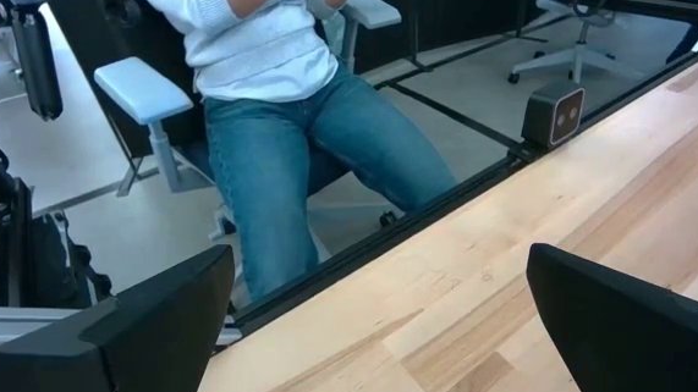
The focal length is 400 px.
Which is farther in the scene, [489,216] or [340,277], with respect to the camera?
[489,216]

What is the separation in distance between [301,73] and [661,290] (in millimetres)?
606

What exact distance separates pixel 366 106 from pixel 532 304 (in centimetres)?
45.5

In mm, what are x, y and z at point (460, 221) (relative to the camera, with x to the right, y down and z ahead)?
(86, 20, 303)

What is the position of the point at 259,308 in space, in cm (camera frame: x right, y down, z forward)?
(-5.9, 7.4, 26.0)

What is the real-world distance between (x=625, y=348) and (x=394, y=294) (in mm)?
189

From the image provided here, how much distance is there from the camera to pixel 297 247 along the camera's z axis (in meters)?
0.519

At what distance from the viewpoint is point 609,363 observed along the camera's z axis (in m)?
0.077

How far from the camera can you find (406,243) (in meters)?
0.291

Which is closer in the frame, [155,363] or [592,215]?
[155,363]

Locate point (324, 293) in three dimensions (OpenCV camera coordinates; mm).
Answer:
(-16, 65, 265)

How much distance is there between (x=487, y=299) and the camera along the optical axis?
0.810 feet

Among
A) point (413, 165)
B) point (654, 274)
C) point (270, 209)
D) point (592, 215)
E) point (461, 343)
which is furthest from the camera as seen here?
point (413, 165)

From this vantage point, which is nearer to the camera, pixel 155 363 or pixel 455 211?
pixel 155 363

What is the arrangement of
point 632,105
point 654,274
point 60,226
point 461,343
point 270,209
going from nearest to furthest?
point 461,343 < point 654,274 < point 60,226 < point 632,105 < point 270,209

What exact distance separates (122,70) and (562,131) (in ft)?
2.034

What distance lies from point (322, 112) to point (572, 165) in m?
0.403

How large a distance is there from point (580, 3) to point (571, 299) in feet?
2.480

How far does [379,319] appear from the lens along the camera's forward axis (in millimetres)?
244

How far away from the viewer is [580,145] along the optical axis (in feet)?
1.194

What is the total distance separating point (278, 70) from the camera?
61.9 centimetres

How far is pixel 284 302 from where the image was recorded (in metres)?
0.262

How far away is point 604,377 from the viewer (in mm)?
79
